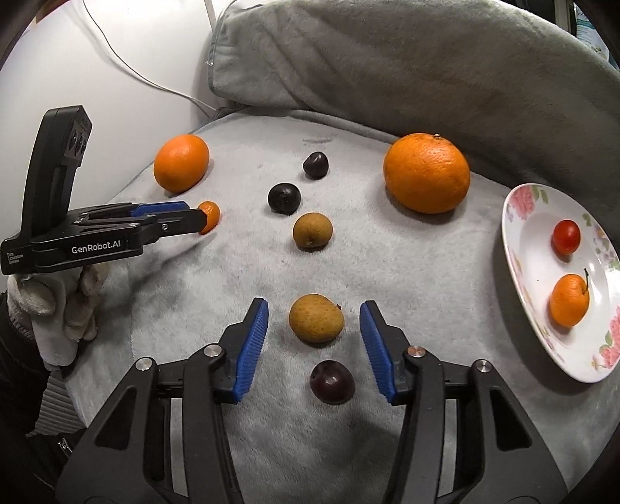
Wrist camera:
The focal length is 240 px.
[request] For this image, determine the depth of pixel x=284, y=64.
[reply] 10.4 inches
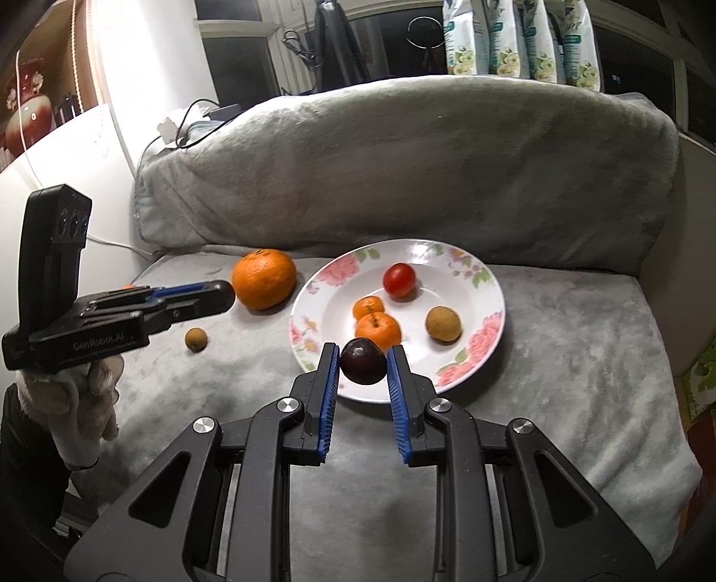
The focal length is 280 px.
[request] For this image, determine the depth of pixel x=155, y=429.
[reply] 7.3 inches
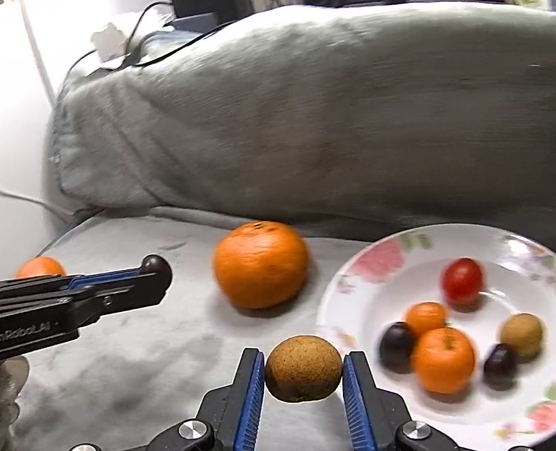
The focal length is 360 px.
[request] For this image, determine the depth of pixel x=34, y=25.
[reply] 15.8 inches
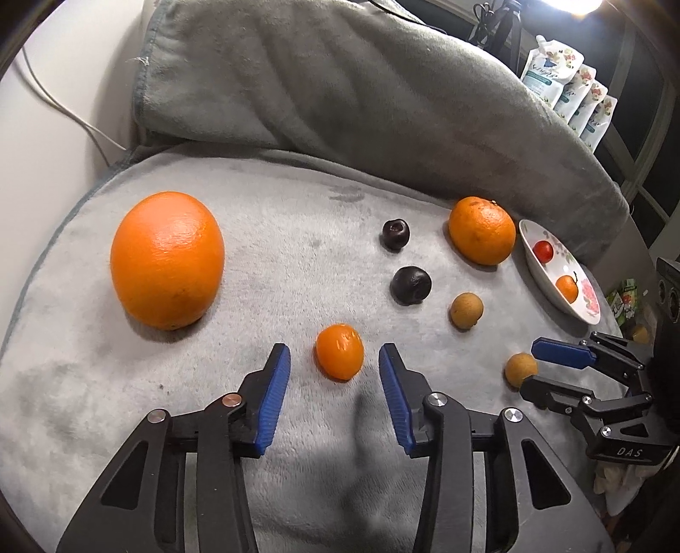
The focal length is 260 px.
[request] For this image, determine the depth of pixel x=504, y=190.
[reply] 10.5 inches
